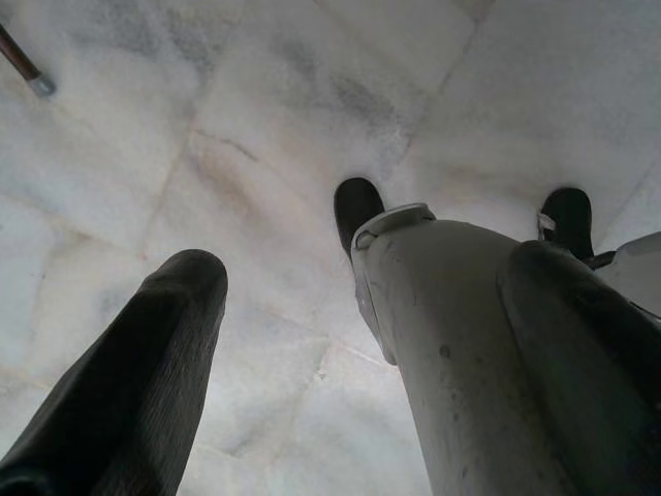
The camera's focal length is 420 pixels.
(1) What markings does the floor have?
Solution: The floor has grey and brownish veins and smudges running across it.
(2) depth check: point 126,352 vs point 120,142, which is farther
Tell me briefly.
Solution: For point 126,352 versus point 120,142, the deeper object is point 120,142.
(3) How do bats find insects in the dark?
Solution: Many bats use echolocation, making high-pitched calls and listening for the echoes.
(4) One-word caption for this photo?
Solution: Underfoot
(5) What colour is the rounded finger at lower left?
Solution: Black
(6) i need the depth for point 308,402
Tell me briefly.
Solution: The distance between the lens and point 308,402 is 23.9 in.
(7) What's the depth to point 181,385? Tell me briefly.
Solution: Relative to the camera, point 181,385 sits at a depth of 2.8 in.
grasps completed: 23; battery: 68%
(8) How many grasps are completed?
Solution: 23 grasps have been completed.
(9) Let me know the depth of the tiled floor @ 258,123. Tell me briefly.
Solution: The tiled floor @ 258,123 is at a depth of 20.9 in.
